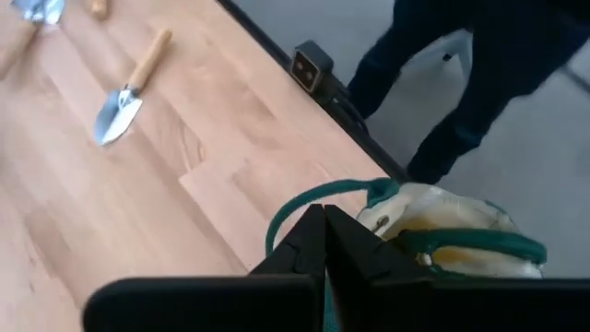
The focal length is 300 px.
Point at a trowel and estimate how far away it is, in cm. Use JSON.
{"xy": [117, 113], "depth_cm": 34.5}
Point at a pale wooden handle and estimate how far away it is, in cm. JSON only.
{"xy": [28, 29], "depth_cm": 36.7}
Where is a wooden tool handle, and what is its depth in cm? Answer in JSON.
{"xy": [146, 65], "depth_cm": 36.4}
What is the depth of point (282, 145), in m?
0.364
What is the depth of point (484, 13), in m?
0.660
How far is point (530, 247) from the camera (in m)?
0.192
